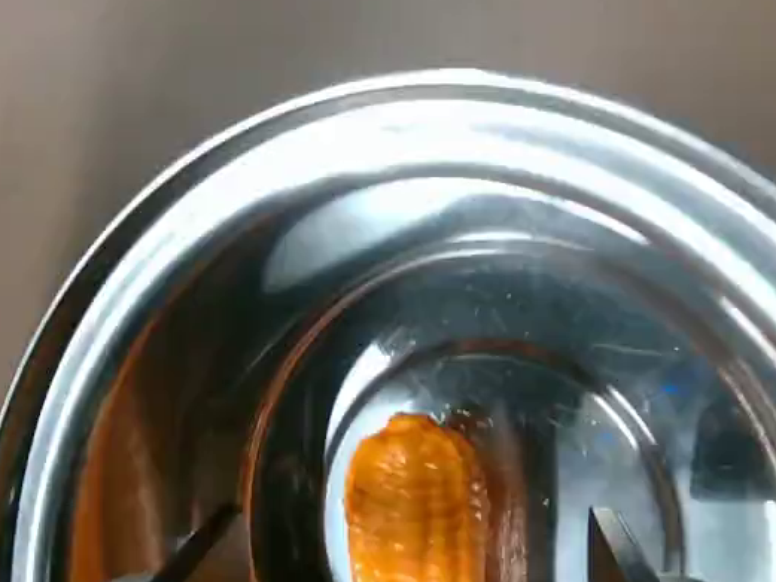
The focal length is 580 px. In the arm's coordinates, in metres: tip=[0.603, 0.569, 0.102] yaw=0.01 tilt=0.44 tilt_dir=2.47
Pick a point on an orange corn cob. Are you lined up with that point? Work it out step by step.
Orange corn cob: pixel (417, 524)
Spot straight below the gripper: (438, 504)
Error right in the image ≈ -0.007 m
Error up in the image ≈ -0.006 m
Image right, in the arm's axes = (cos(yaw), sin(yaw)) = (cos(0.01), sin(0.01)) = (1.000, 0.010)
Image up, in the arm's axes = (-sin(yaw), cos(yaw)) = (-0.010, 1.000)
Move = error right × image right + error up × image up = -0.007 × (1.000, 0.010) + (-0.006) × (-0.010, 1.000) = (-0.007, -0.006) m
New position = tip + move = (0.603, 0.569) + (-0.007, -0.006) = (0.596, 0.563) m
Distance to move = √((-0.007)² + (-0.006)²) = 0.009 m
Lined up (within 0.02 m)? 0.009 < 0.02, so yes
